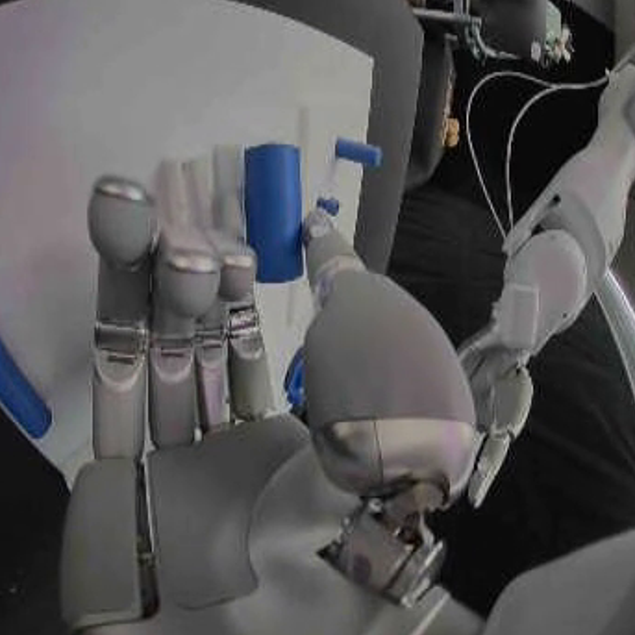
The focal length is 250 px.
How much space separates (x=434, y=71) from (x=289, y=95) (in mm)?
1432

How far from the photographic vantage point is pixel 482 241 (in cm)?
198.8

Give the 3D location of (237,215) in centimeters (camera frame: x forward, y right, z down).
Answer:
(14.4, -4.9, -5.1)

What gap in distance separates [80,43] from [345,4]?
23.1 cm

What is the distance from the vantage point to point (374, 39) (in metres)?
0.230

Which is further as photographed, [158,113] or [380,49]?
[380,49]

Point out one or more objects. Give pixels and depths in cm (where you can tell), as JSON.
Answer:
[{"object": "board", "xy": [58, 143], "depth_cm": 4.8}, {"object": "loose blue peg", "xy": [8, 374]}]

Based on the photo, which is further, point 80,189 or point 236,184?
point 236,184

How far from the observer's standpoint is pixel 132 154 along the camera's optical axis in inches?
3.00

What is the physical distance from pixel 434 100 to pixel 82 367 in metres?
1.601

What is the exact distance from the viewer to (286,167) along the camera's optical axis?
0.114 metres

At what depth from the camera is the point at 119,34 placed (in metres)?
0.048

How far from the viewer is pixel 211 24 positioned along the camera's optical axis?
0.258 feet

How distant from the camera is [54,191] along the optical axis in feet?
0.174

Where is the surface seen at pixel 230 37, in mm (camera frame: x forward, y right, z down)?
(90, -41, -116)

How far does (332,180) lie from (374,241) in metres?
0.304

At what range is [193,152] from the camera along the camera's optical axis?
10.2 cm

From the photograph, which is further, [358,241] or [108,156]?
[358,241]
